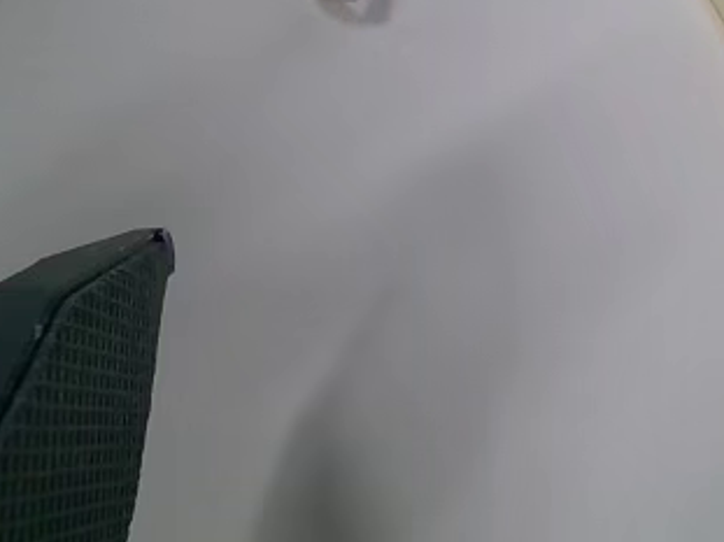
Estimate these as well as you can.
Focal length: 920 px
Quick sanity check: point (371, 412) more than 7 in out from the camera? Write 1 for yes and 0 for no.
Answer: 0
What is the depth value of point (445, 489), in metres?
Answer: Somewhere near 0.132 m.
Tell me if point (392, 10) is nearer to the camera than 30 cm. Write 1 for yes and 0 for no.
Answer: 1
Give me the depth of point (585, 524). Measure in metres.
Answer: Estimated at 0.134 m.
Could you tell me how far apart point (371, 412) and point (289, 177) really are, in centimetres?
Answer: About 4.1 cm, straight-line.
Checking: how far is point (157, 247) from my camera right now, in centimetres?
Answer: 9.8 cm or so.
